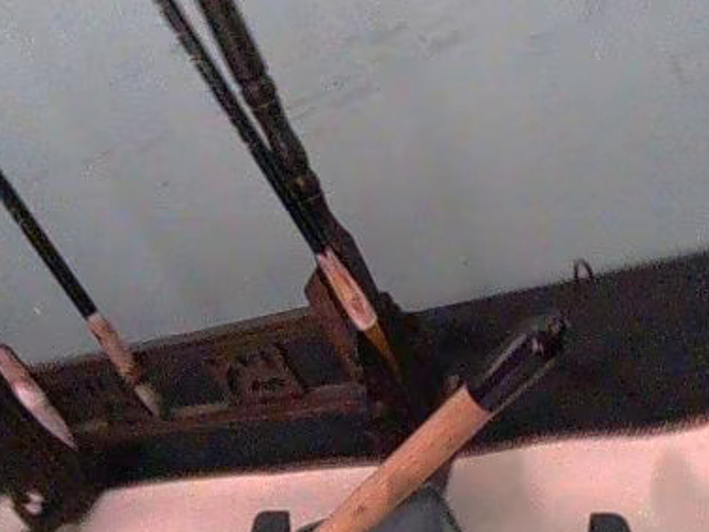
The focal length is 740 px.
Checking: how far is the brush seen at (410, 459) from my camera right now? 23.4 centimetres
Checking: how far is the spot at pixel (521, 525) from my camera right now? 31.3 centimetres
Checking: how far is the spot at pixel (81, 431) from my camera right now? 43.6 centimetres
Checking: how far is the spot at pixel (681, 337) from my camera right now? 36.4 centimetres
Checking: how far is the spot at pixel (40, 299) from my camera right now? 64.5 centimetres
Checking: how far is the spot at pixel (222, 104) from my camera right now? 27.7 centimetres
